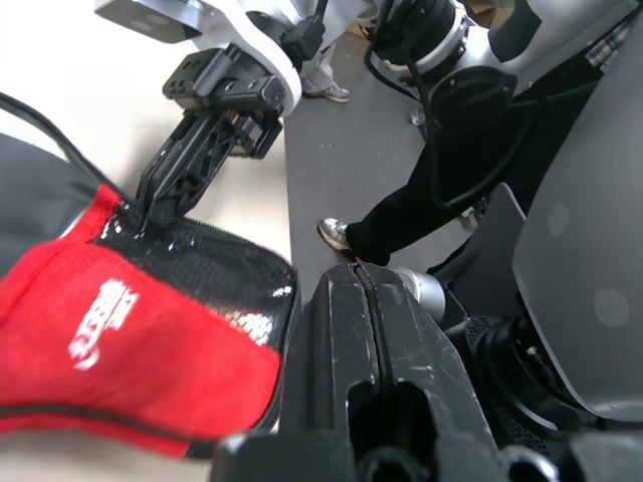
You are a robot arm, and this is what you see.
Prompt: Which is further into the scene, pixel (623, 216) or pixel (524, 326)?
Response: Pixel (524, 326)

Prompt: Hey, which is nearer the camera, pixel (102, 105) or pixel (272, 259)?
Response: Pixel (272, 259)

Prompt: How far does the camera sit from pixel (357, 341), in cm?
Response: About 6.4 cm

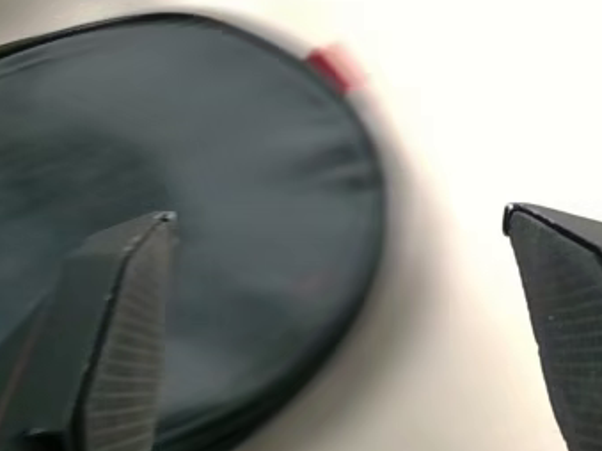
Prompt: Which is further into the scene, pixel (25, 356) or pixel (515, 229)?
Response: Pixel (515, 229)

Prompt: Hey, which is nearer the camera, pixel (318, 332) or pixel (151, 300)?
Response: Pixel (151, 300)

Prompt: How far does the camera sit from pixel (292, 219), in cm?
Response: About 22.7 cm

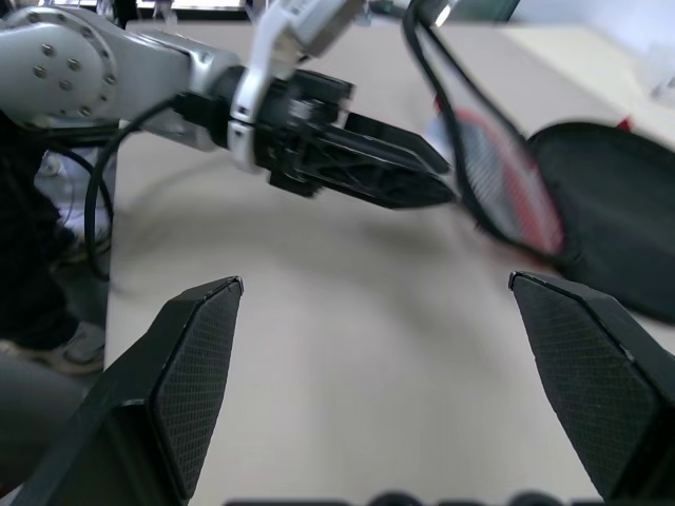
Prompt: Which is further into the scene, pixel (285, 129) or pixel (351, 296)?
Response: Pixel (351, 296)

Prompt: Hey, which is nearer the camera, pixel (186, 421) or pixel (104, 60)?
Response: Pixel (186, 421)

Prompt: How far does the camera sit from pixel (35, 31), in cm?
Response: About 19.8 cm

